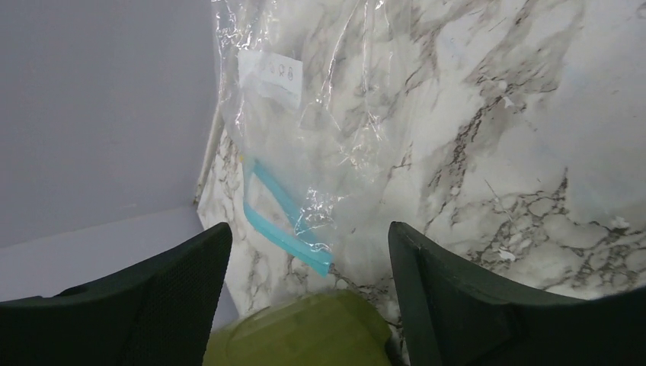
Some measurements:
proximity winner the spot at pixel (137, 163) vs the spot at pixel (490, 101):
The spot at pixel (490, 101)
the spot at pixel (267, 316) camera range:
0.260 m
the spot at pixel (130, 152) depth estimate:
0.465 m
